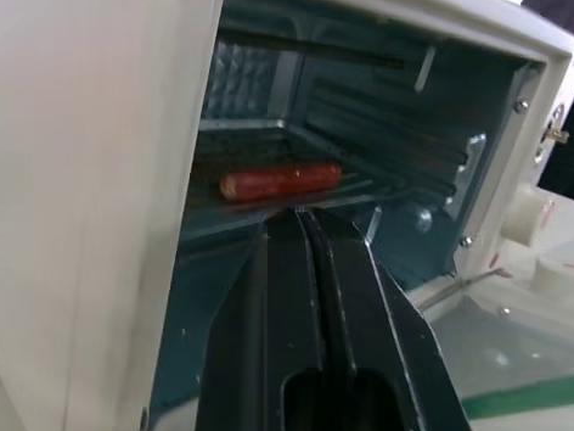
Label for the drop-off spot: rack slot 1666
Q: Am I right that the point at x=337, y=284 is closer to the camera than the spot @ x=287, y=195, or not?
A: Yes.
Q: Which lies at the greater depth: the point at x=350, y=190 or the point at x=174, y=115?
A: point at x=350, y=190
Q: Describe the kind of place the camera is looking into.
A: It is looking into a small oven with a white outer casing and a dark metal interior.
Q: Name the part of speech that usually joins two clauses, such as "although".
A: A conjunction
Q: how far is the point at x=350, y=190 from the spot @ x=287, y=195 in real life
(Unit: cm) Number only.
A: 7.2
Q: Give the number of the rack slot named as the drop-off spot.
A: The drop-off spot is rack slot 1666.
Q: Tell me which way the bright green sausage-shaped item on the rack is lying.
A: The sausage-shaped item on the rack is red, not green, and it is lying on its side roughly left to right.
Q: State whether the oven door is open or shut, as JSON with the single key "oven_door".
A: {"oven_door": "open"}
Q: Tell me the distance between the camera and the point at x=246, y=190. (Unit: cm) Number only.
A: 29.9
